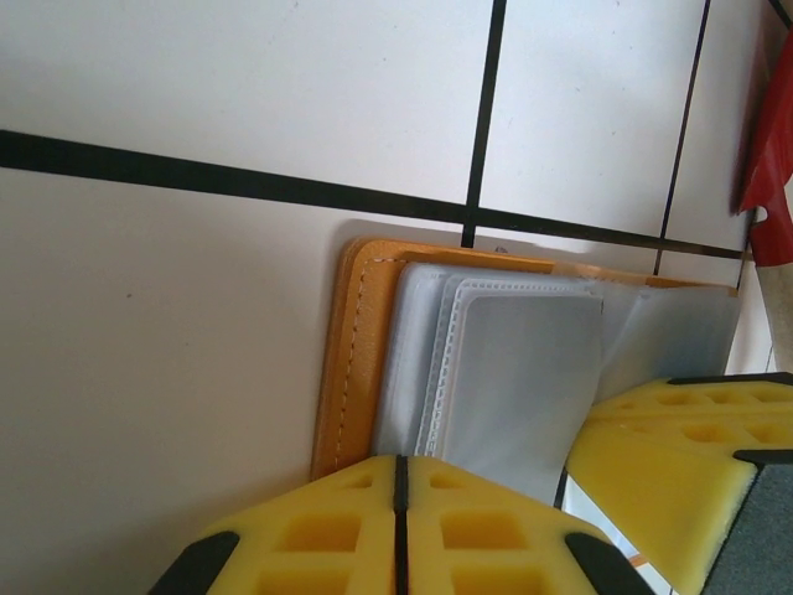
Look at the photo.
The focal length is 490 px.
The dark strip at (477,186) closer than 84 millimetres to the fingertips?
yes

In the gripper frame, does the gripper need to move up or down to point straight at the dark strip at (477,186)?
up

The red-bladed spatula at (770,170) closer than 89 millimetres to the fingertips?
no

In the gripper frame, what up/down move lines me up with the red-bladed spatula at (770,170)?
up: 30 millimetres

